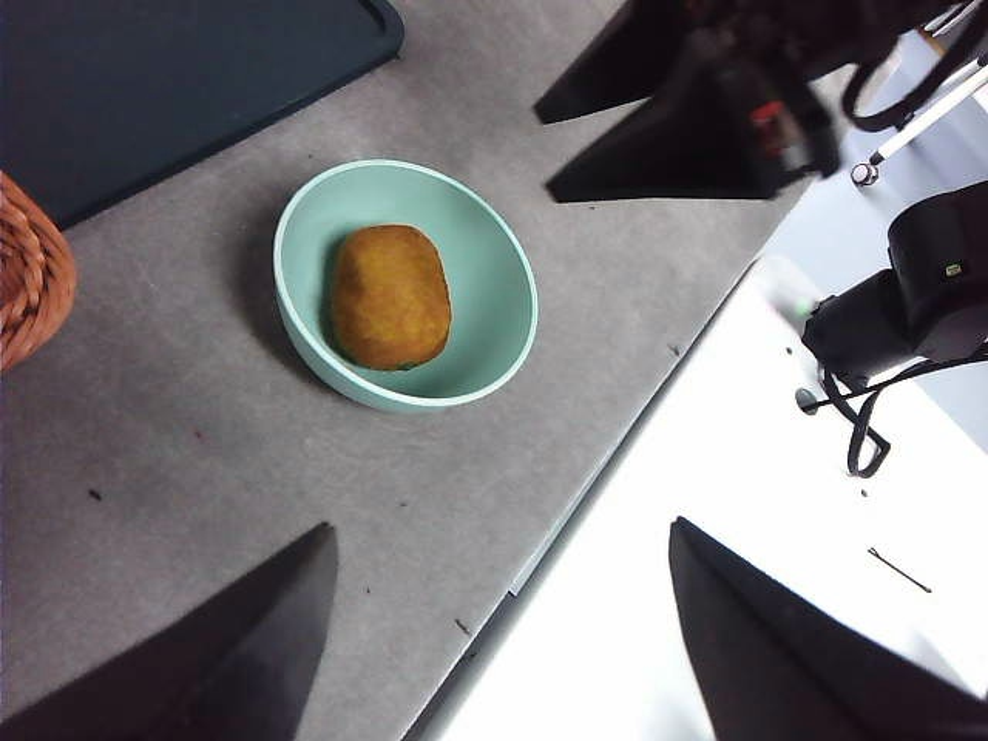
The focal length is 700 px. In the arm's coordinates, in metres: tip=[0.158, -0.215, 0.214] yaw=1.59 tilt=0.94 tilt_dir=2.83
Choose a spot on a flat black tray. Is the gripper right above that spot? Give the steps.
Flat black tray: at (155, 76)
Spot straight below the gripper: (311, 666)
Error right in the picture: about -0.113 m
Error up in the picture: about 0.260 m
Picture right, in the arm's axes = (cos(yaw), sin(yaw)) = (cos(1.59), sin(1.59)) = (-0.019, 1.000)
Picture up, in the arm's axes = (-sin(yaw), cos(yaw)) = (-1.000, -0.019)
Move = error right * picture right + error up * picture up = -0.113 * (-0.019, 1.000) + 0.260 * (-1.000, -0.019) = (-0.258, -0.118) m
Target = tip + move = (0.158, -0.215) + (-0.258, -0.118) = (-0.100, -0.333) m
Length of the move = sqrt((-0.258)^2 + (-0.118)^2) = 0.284 m
Lined up (within 0.02 m)? 0.284 >= 0.02, so no
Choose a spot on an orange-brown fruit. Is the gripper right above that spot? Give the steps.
Orange-brown fruit: at (389, 297)
Spot straight below the gripper: (311, 666)
Error right in the picture: about 0.006 m
Error up in the picture: about 0.145 m
Picture right, in the arm's axes = (cos(yaw), sin(yaw)) = (cos(1.59), sin(1.59)) = (-0.019, 1.000)
Picture up, in the arm's axes = (-sin(yaw), cos(yaw)) = (-1.000, -0.019)
Move = error right * picture right + error up * picture up = 0.006 * (-0.019, 1.000) + 0.145 * (-1.000, -0.019) = (-0.145, 0.003) m
Target = tip + move = (0.158, -0.215) + (-0.145, 0.003) = (0.013, -0.212) m
Length of the move = sqrt((-0.145)^2 + 0.003^2) = 0.145 m
Lined up (within 0.02 m)? 0.145 >= 0.02, so no
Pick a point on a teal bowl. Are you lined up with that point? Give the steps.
Teal bowl: at (504, 261)
Spot straight below the gripper: (311, 666)
Error right in the picture: about 0.062 m
Error up in the picture: about 0.182 m
Picture right, in the arm's axes = (cos(yaw), sin(yaw)) = (cos(1.59), sin(1.59)) = (-0.019, 1.000)
Picture up, in the arm's axes = (-sin(yaw), cos(yaw)) = (-1.000, -0.019)
Move = error right * picture right + error up * picture up = 0.062 * (-0.019, 1.000) + 0.182 * (-1.000, -0.019) = (-0.183, 0.059) m
Target = tip + move = (0.158, -0.215) + (-0.183, 0.059) = (-0.025, -0.156) m
Length of the move = sqrt((-0.183)^2 + 0.059^2) = 0.192 m
Lined up (within 0.02 m)? 0.192 >= 0.02, so no
